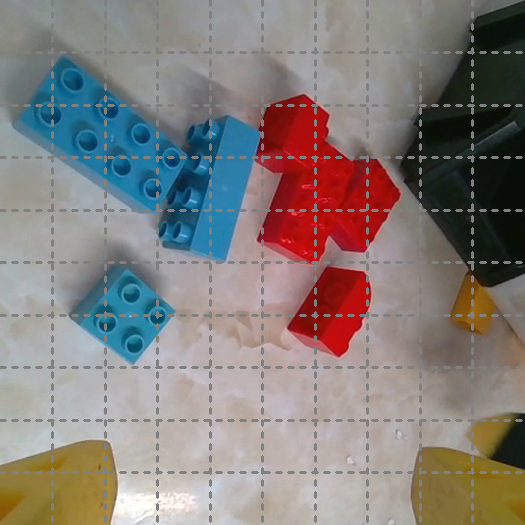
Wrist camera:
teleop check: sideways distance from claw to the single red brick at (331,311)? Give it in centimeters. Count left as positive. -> -3.7
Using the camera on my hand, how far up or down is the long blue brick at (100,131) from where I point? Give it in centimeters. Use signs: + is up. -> 4.6
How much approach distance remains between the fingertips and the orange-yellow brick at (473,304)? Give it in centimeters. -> 25.6
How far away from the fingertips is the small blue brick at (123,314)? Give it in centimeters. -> 13.4
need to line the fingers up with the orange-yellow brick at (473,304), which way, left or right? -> right
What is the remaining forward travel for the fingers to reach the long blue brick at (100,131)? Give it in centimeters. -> 13.3
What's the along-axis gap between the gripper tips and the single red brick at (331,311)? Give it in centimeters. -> 17.1
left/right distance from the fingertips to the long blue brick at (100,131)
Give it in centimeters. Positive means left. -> 6.8
